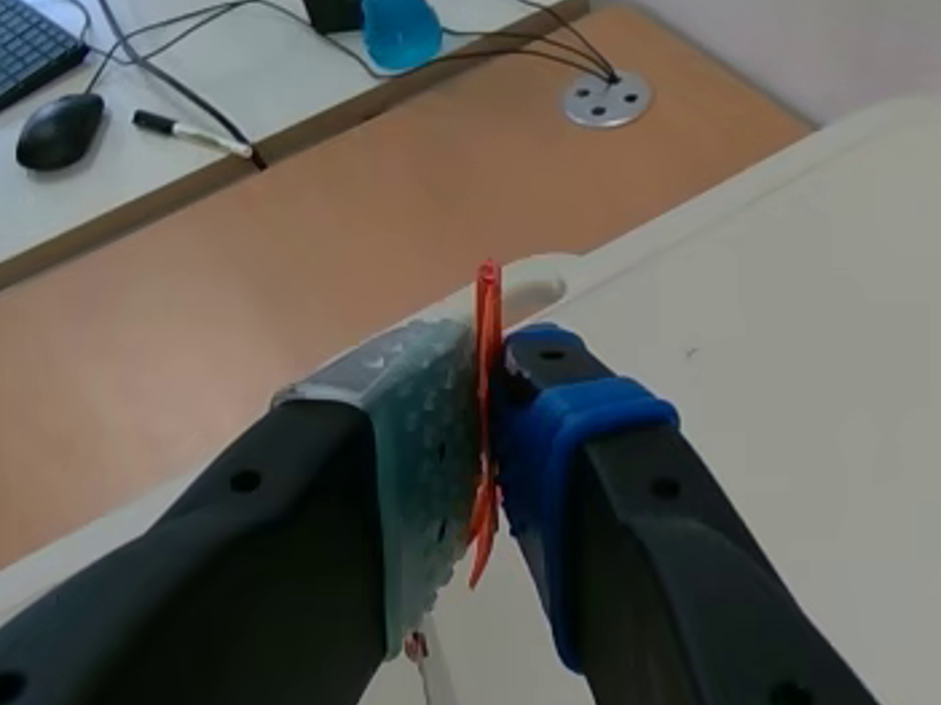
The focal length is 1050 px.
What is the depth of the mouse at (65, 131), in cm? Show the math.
Physical size ≈ 8.0 cm
Edge pixels: (16, 156), (102, 113)
Size in pixels = √((102 − 16)² + (156 − 113)²) = 96 px
Distance = focal length × physical size / size in pixels = 1050 × 8.0 / 96 = 87.5 cm
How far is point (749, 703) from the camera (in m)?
0.064
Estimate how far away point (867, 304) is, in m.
0.424
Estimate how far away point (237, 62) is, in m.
0.971
